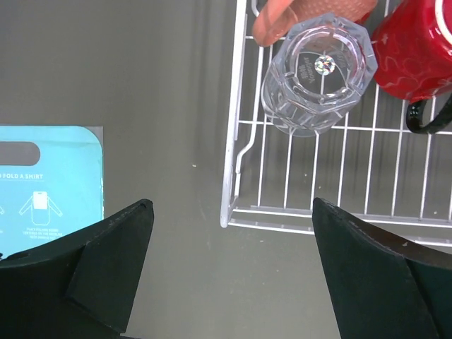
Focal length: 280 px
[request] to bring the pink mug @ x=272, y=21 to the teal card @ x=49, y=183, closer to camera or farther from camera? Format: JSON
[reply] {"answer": "farther"}
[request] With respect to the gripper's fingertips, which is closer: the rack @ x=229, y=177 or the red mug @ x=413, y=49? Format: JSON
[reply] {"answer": "rack"}
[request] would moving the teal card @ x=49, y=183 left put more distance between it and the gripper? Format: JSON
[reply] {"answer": true}
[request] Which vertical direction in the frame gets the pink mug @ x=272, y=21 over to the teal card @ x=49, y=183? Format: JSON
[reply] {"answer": "down"}
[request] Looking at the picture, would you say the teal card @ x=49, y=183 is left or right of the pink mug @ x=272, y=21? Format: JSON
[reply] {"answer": "left"}
